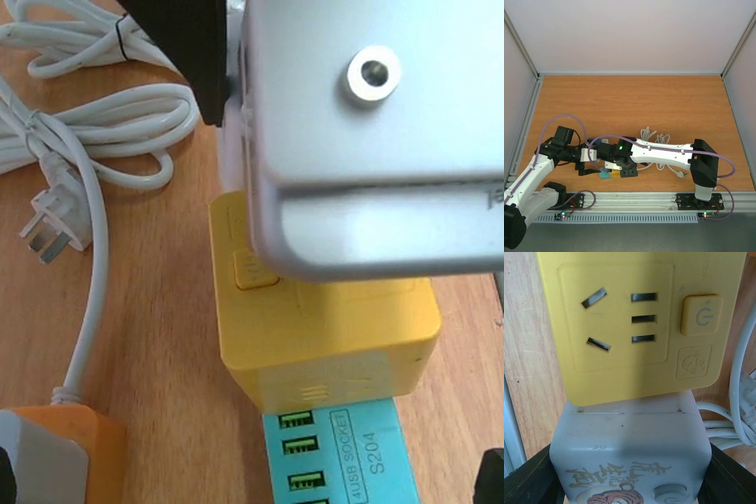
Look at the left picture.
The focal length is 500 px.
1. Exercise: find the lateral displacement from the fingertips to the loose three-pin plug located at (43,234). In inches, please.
That's 4 inches left.
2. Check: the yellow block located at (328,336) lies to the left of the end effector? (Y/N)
N
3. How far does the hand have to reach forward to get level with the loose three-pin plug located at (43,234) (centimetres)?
Something like 17 centimetres.
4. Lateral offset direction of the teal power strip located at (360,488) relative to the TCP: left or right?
For the teal power strip located at (360,488), it's right.
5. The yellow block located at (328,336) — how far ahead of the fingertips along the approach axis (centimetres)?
Roughly 4 centimetres.
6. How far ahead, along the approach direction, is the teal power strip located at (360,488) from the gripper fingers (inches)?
Looks like 2 inches.
